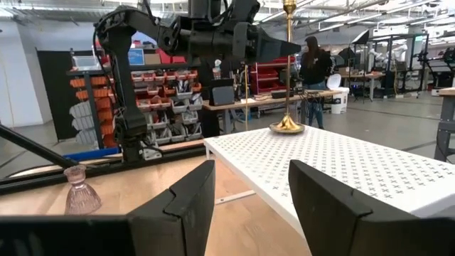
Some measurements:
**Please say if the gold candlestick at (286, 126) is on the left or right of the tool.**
Right.

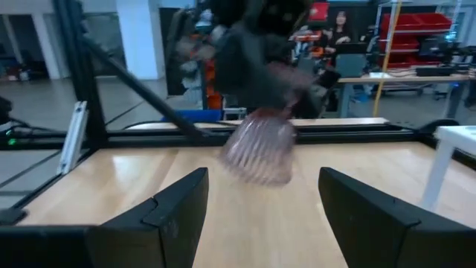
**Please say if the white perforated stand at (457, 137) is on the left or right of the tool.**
Right.

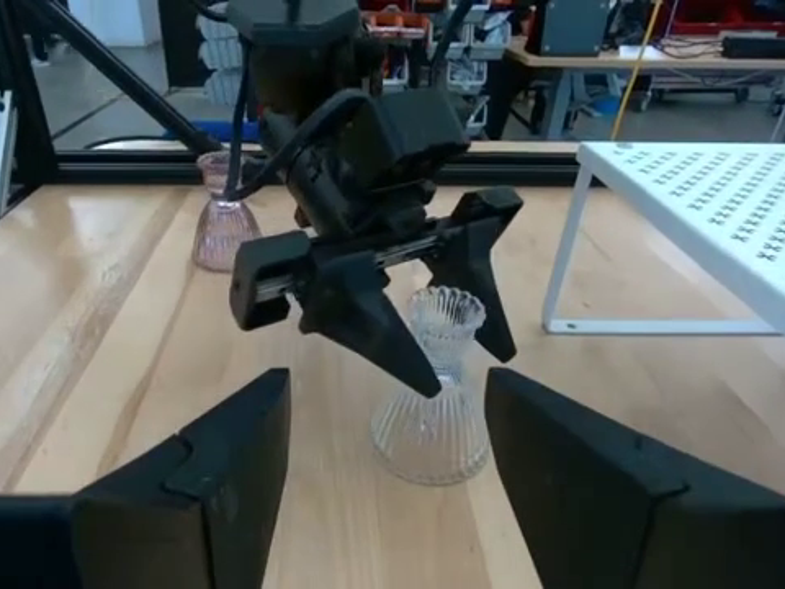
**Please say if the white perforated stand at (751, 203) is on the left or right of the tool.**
Right.

